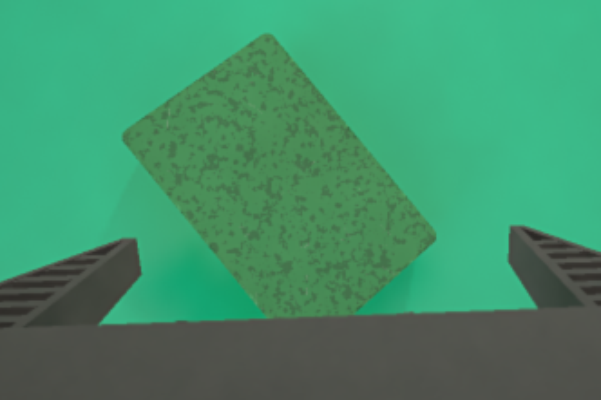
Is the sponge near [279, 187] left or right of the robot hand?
left

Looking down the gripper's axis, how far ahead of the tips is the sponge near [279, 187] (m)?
0.035

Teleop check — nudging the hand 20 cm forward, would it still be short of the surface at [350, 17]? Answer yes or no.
no

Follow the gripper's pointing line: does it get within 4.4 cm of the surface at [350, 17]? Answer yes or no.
no

